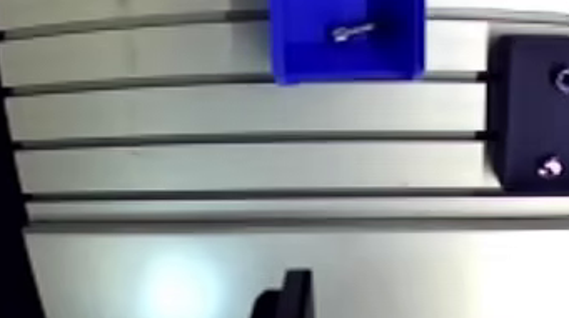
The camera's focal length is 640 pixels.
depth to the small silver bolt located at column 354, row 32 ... 47.3 cm
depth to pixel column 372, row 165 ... 52.2 cm
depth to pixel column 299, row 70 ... 45.9 cm
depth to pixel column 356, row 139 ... 52.0 cm
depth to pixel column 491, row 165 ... 51.3 cm
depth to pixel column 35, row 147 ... 54.9 cm
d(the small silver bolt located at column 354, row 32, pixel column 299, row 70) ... 5.4 cm
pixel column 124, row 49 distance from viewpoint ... 50.4 cm
